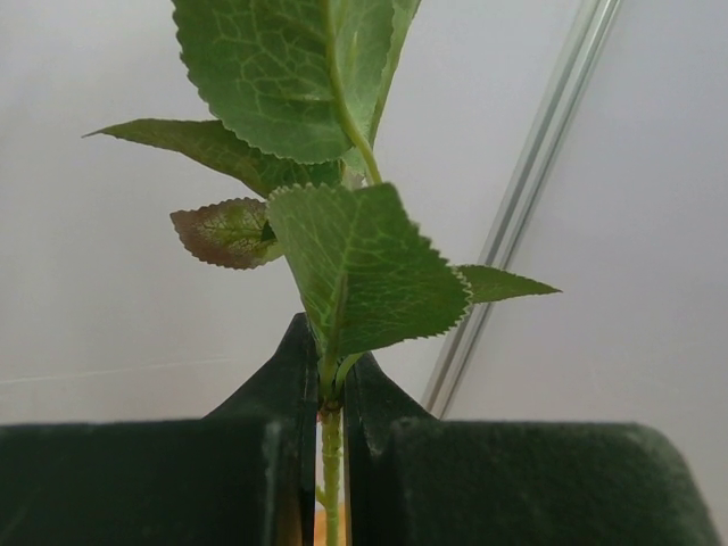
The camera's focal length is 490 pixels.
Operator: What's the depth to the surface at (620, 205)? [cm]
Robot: around 54.1 cm
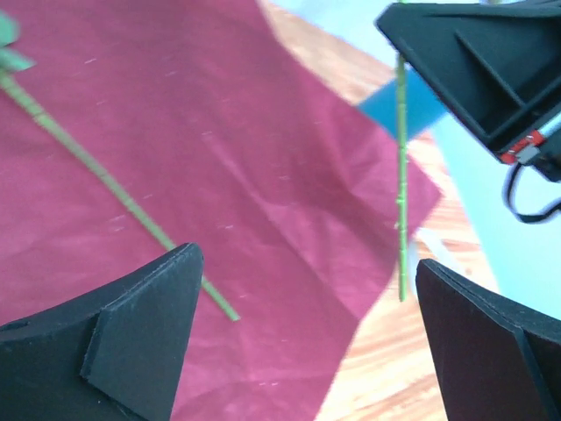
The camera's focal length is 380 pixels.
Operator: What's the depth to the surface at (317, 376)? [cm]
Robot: around 36.6 cm
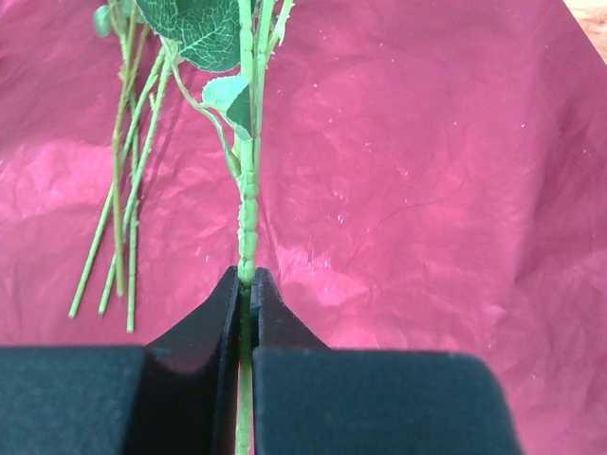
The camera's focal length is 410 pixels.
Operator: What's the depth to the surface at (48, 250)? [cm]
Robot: around 33.7 cm
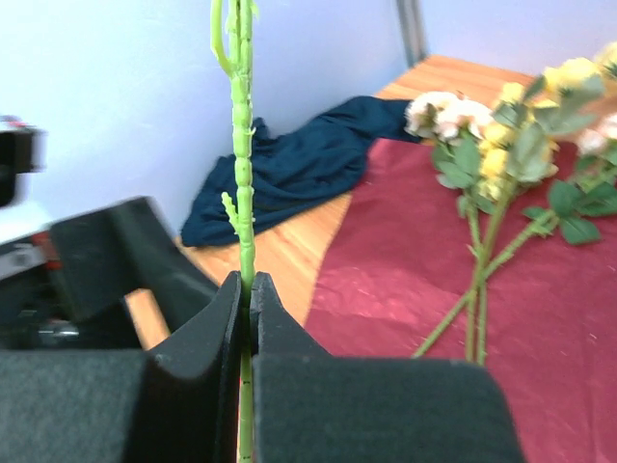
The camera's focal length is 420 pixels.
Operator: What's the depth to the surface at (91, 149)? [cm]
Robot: around 58.4 cm
